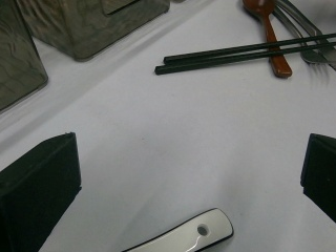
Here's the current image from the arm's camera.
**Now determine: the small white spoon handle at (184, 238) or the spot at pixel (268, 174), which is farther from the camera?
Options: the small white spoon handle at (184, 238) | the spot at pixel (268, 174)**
the spot at pixel (268, 174)

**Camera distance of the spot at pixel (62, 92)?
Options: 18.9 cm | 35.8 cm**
18.9 cm

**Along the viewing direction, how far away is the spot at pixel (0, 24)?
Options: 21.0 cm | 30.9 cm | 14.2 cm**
14.2 cm

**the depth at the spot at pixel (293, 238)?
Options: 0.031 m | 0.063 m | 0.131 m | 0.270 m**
0.131 m

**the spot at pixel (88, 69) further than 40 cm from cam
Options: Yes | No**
No

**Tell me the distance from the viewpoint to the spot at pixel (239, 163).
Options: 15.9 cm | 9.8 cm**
15.9 cm

